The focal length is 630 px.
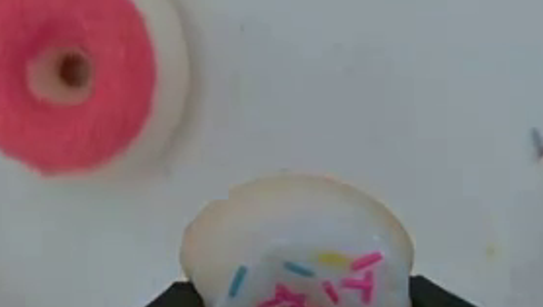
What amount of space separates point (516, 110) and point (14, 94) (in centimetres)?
10.8

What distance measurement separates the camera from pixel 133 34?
0.123 meters

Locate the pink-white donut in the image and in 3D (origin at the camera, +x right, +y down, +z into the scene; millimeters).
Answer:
(116, 63), at (-31, -18, 123)

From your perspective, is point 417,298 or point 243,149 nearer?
point 417,298

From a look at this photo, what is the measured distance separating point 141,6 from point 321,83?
43 mm

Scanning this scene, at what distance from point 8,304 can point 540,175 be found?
5.00 inches

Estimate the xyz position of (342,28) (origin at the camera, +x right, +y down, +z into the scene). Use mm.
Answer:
(15, -27, 142)

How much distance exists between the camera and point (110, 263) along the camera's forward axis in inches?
5.76

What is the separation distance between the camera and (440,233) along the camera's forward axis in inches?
5.85

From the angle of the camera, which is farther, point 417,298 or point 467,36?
point 467,36

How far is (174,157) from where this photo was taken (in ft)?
0.473

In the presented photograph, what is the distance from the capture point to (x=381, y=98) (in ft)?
0.473

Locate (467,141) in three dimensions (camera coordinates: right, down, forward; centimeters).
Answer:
(4.4, -0.3, 14.6)

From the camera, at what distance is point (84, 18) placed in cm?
12.2

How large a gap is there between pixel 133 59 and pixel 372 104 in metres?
0.054

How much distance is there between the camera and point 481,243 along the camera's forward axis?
14.9 cm

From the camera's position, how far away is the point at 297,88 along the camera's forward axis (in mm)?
143

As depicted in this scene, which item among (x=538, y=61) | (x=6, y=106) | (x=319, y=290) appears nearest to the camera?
(x=319, y=290)

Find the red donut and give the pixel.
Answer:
[67,61]
